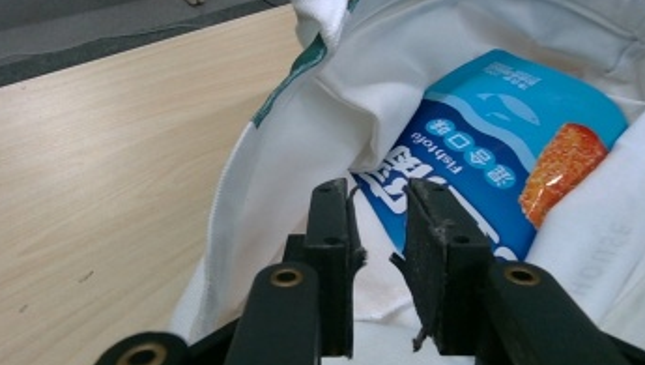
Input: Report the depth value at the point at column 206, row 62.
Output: The depth is 0.395 m.
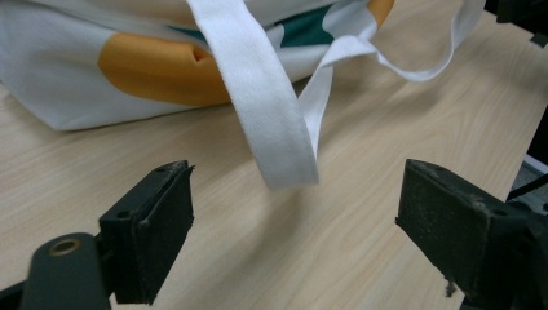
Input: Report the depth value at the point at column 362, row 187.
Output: The depth is 0.193 m.
